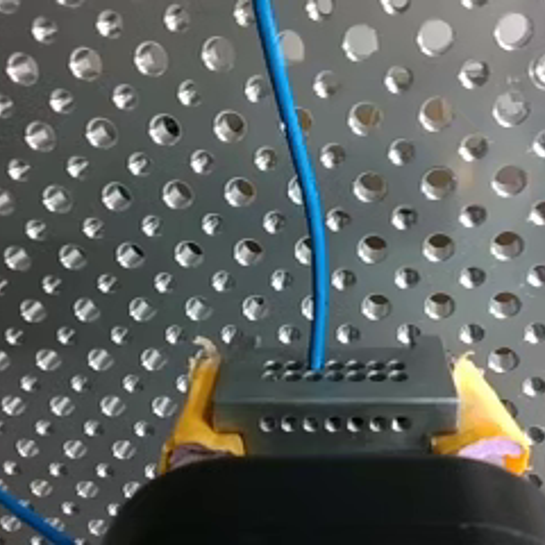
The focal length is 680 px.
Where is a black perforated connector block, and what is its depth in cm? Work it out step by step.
Location: (369, 405)
Opposite edges: (213, 402), (454, 394)
Span in the image = √((454 − 213)² + (402 − 394)²) = 241 px
True span ≈ 4.1 cm
Depth = focal length × true span ÷ span in the image = 680 × 4.1 ÷ 241 = 11.6 cm
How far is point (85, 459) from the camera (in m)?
0.269
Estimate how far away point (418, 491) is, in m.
0.080
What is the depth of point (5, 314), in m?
0.243
